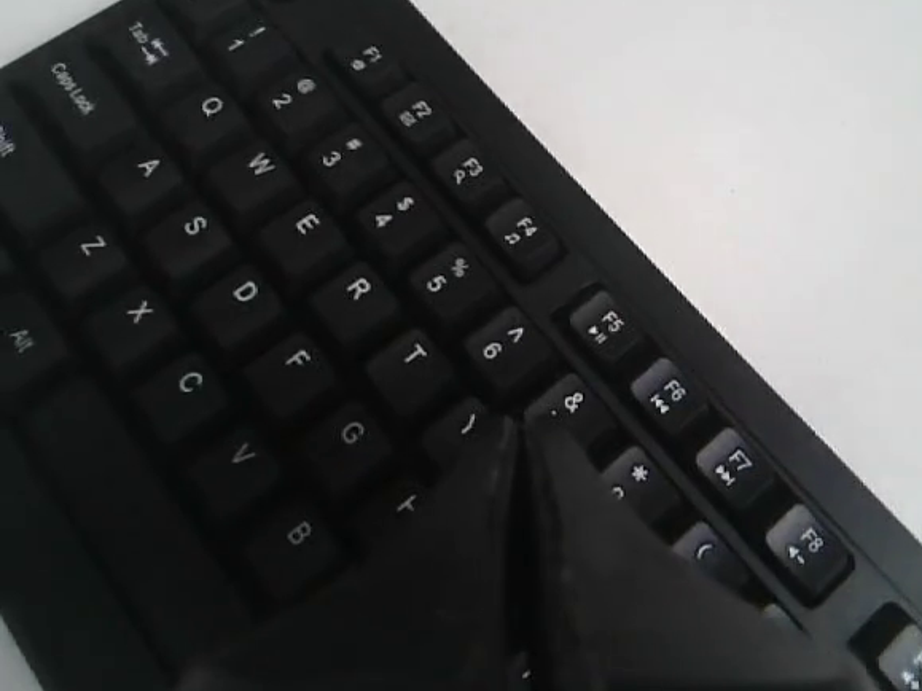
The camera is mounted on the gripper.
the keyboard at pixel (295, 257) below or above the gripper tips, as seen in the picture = above
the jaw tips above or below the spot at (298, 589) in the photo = above
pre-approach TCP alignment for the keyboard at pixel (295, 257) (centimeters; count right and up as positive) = (-5, 2)
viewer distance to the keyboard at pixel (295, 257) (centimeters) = 17
